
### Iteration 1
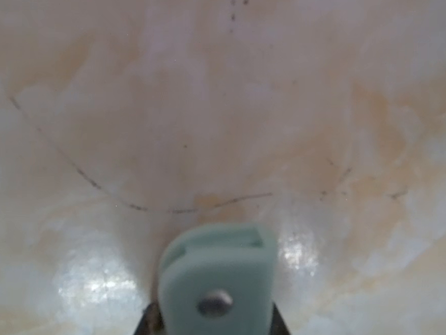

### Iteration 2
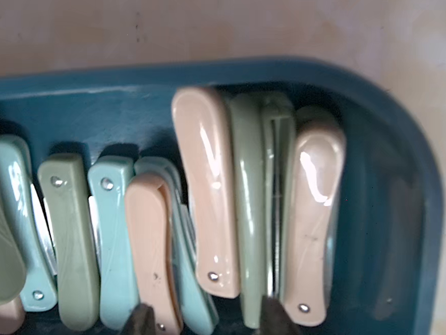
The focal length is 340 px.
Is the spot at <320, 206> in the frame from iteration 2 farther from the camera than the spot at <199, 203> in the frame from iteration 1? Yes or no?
yes
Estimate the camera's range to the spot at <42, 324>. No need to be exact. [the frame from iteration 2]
204 mm
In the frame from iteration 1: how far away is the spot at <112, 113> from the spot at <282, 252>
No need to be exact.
55 mm
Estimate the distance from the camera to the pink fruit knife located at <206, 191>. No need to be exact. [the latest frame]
153 mm
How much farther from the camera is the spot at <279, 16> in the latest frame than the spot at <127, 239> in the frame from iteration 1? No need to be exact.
57 mm
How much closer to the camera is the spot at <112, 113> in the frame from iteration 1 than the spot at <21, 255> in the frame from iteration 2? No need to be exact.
103 mm
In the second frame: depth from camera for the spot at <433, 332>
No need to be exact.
214 mm
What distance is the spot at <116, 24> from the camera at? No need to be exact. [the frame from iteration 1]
68 mm
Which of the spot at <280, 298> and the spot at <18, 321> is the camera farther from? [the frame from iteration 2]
the spot at <18, 321>
